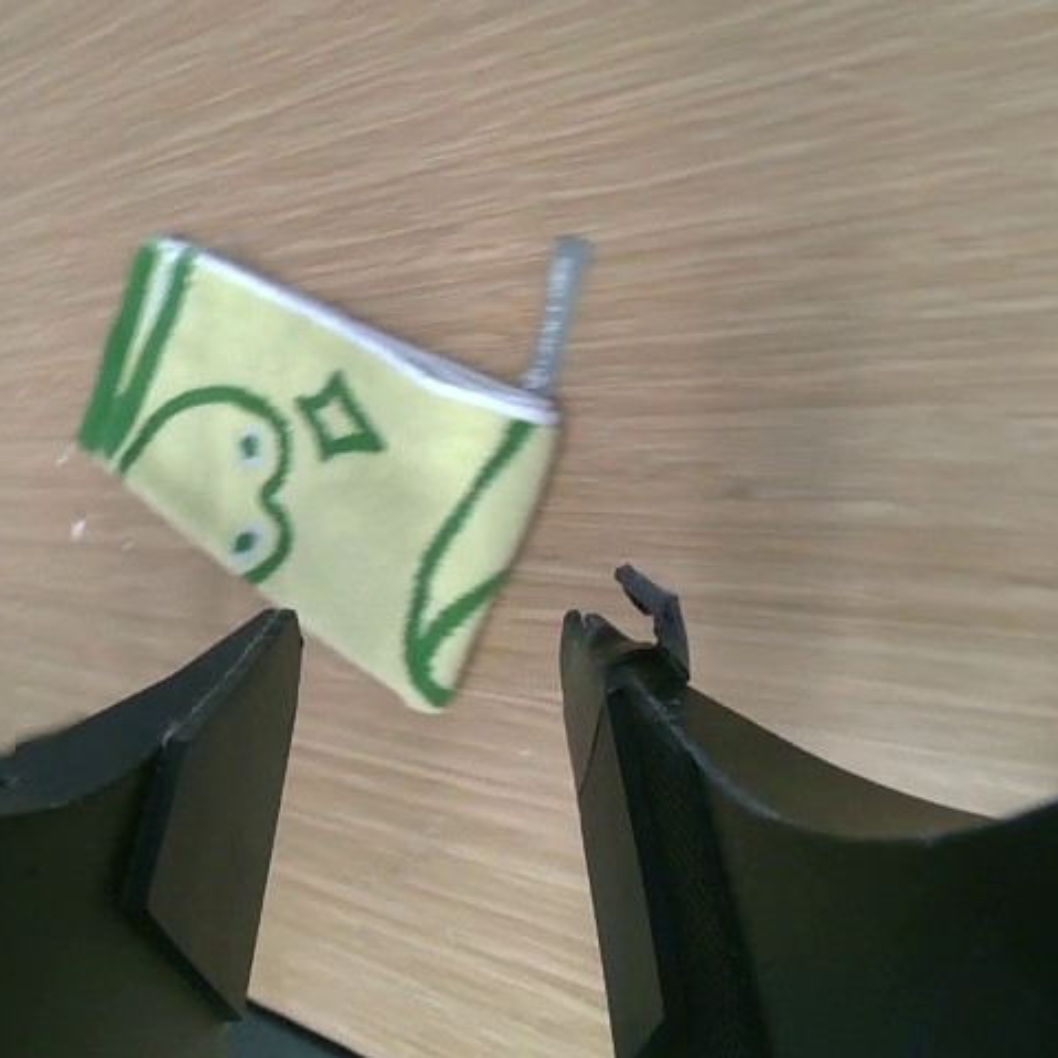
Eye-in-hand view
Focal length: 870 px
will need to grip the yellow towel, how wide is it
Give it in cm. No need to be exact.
My estimate is 12 centimeters.
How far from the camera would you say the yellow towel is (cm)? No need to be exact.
Approximately 35 centimeters.
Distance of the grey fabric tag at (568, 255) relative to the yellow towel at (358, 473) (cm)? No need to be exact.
~12 centimeters
